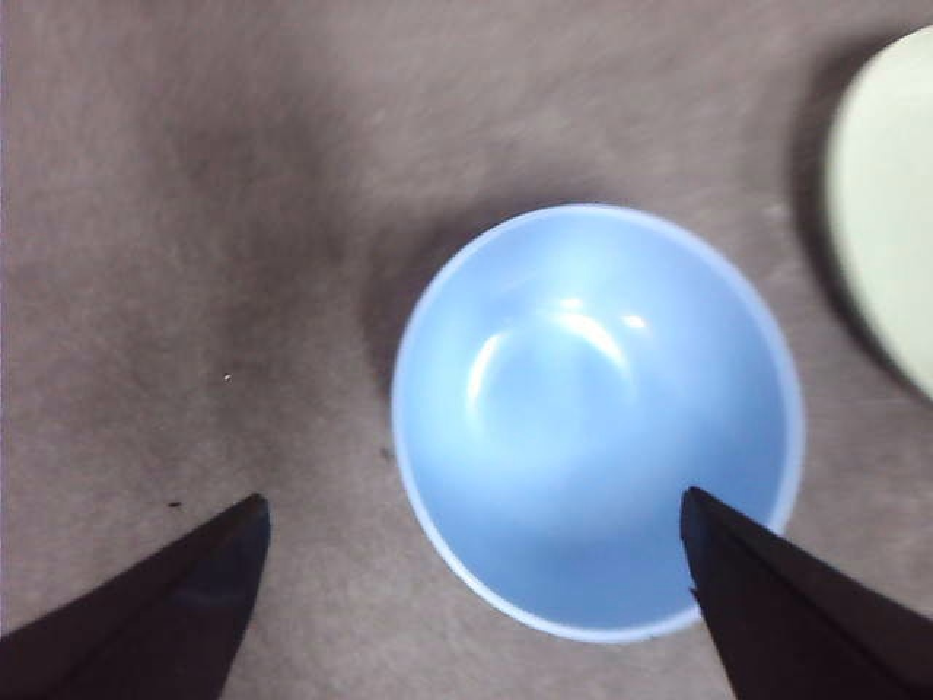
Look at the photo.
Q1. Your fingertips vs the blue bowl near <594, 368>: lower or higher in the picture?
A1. lower

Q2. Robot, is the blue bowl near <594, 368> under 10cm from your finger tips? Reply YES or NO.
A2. NO

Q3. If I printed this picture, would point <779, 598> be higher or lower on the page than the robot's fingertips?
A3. lower

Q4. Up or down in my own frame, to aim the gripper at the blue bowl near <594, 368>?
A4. down

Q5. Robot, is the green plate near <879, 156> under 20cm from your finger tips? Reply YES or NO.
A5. NO

